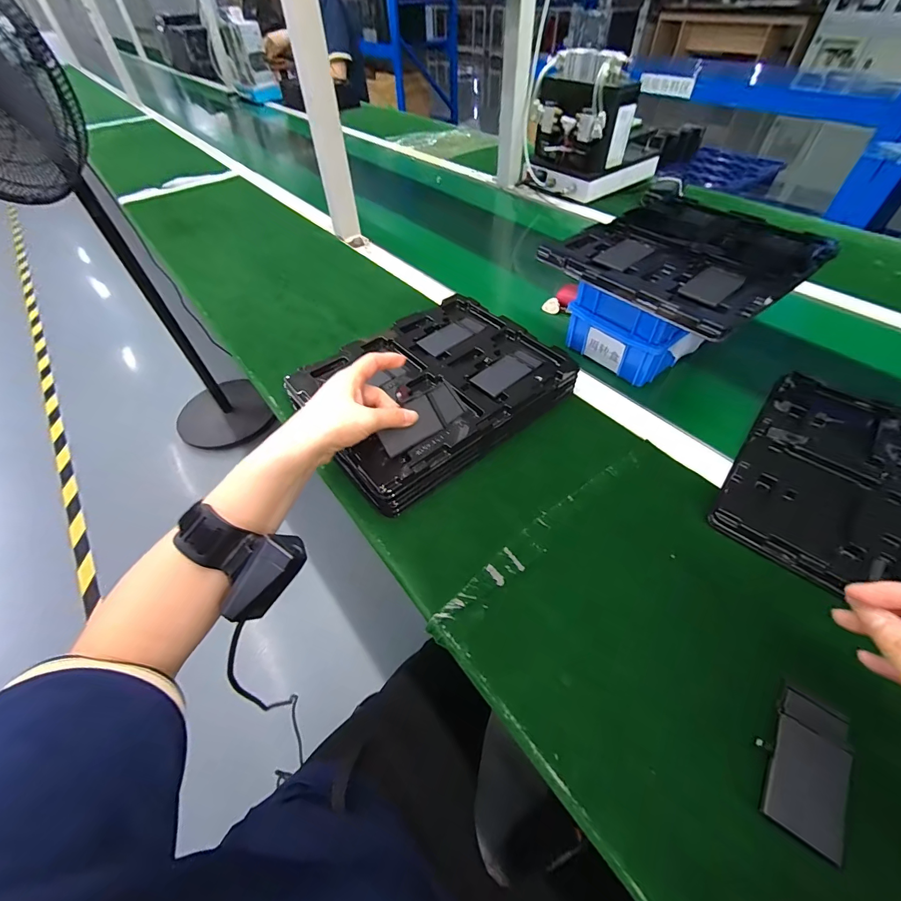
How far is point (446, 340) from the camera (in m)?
0.496
